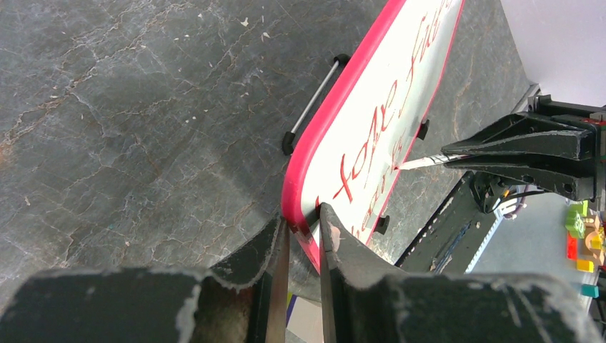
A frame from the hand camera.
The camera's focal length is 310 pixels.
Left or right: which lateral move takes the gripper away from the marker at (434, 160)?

left

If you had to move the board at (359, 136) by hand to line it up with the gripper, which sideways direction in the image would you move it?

left

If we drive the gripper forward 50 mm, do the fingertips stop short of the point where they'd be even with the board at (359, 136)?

nope

